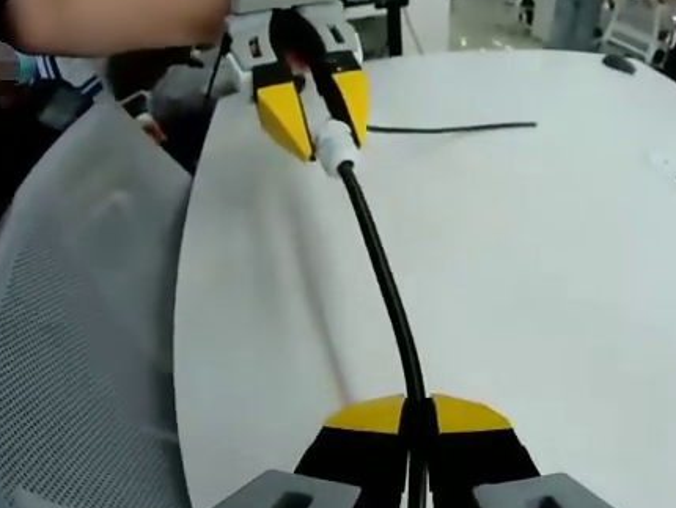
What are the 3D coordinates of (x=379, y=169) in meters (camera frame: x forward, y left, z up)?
(0.340, -0.042, 0.089)

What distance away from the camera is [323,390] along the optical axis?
202 millimetres

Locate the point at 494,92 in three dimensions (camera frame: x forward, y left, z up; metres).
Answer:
(0.438, -0.238, 0.257)

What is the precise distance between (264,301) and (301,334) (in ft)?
0.143

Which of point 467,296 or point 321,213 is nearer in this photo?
point 467,296

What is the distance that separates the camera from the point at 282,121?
0.170 metres

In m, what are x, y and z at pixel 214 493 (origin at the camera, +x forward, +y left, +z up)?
(0.163, 0.088, -0.151)

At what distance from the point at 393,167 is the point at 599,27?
362.5cm

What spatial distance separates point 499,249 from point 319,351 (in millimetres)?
160

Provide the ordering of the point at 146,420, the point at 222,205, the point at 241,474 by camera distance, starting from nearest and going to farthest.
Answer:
1. the point at 241,474
2. the point at 146,420
3. the point at 222,205

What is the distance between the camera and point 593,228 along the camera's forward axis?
23.8 centimetres

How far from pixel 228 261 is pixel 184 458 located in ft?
0.561

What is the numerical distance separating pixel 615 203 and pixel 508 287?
0.574 ft

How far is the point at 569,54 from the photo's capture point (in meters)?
0.580

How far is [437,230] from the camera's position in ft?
0.892

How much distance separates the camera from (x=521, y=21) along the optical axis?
3.277 meters

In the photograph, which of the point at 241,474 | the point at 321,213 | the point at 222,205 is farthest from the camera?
the point at 222,205

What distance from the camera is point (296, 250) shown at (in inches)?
11.21

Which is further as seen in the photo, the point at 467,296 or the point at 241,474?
the point at 467,296

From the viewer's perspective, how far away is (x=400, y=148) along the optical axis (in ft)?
1.180

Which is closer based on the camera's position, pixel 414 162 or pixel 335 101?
pixel 335 101

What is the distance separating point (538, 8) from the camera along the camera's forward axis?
2.795 metres

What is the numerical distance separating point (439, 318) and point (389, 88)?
405 mm
